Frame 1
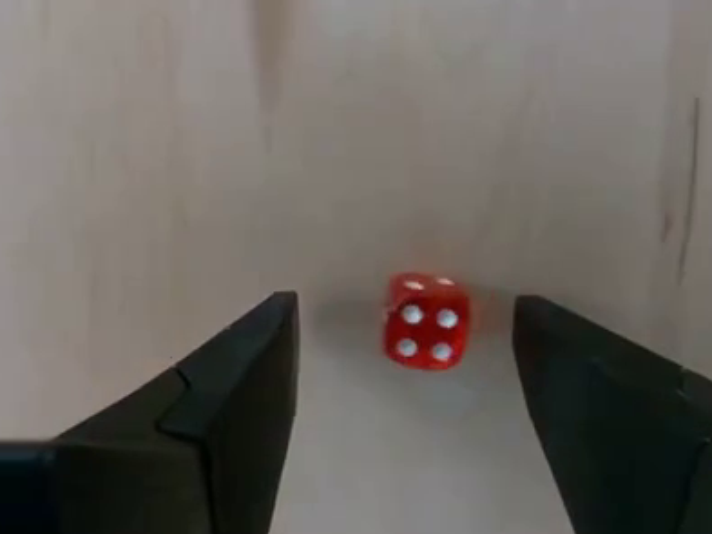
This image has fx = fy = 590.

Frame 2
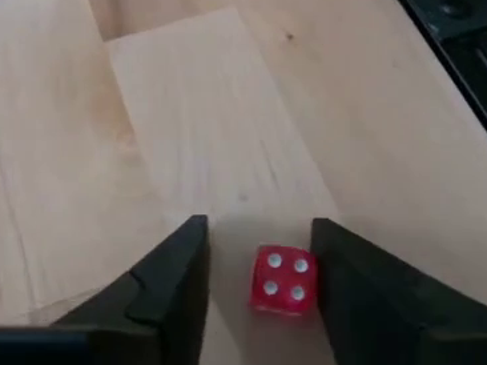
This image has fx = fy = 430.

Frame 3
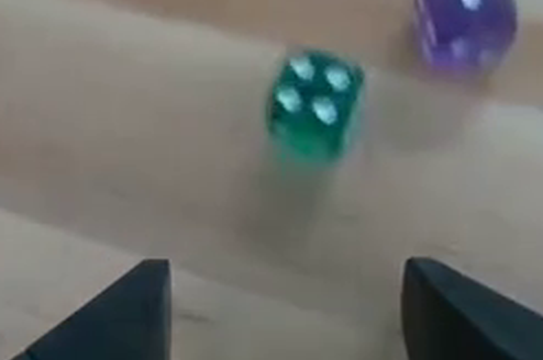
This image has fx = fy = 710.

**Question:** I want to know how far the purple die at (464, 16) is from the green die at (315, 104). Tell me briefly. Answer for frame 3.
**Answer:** The distance is about 30 millimetres.

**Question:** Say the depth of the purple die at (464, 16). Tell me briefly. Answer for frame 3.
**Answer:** Looks like 122 millimetres.

